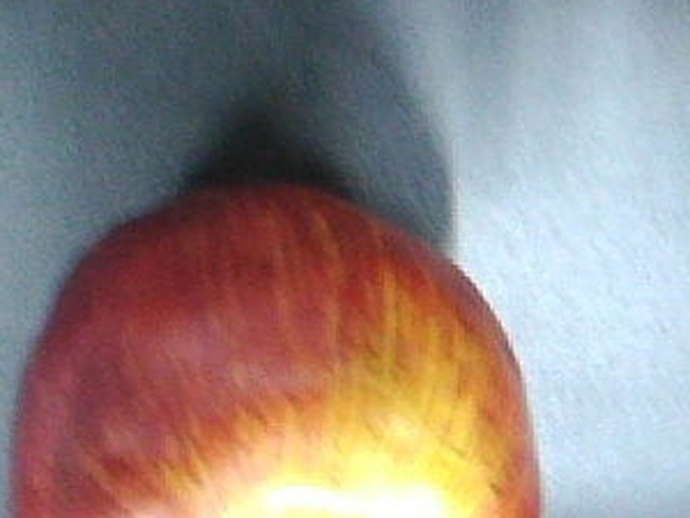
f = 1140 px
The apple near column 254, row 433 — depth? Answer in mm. 135 millimeters or so.
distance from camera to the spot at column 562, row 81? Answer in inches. Around 7.7 inches.
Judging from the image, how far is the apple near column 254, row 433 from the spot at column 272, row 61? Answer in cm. Approximately 8.3 centimeters.
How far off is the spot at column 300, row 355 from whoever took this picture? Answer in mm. The depth is 135 millimeters.
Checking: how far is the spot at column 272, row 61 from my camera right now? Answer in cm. Close to 19.7 centimeters.
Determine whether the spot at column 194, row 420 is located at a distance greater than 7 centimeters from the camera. yep
